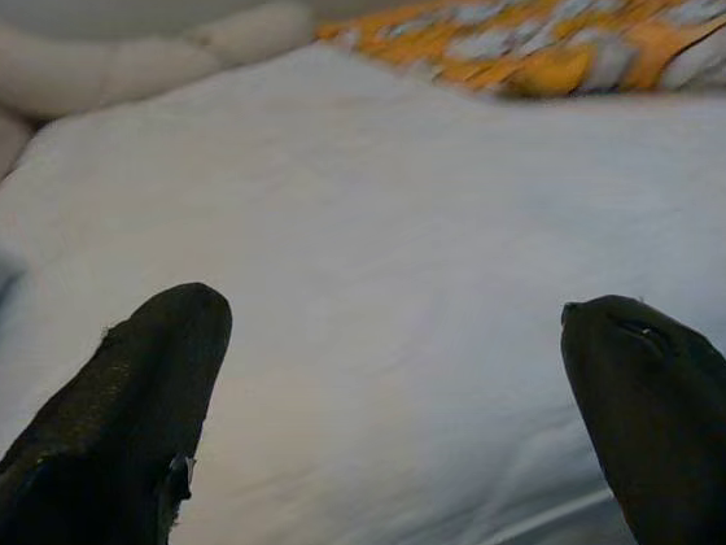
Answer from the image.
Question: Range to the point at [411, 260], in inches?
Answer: 19.3 inches, roughly.

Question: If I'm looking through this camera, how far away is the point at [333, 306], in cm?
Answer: The point at [333, 306] sits about 45.7 centimetres away.

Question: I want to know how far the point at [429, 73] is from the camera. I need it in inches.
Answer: 35.3 inches, roughly.

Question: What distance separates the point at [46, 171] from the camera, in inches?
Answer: It's roughly 35.1 inches from the lens.

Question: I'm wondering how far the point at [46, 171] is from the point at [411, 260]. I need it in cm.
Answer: The distance is about 72.5 centimetres.

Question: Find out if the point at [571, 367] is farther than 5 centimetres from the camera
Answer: Yep

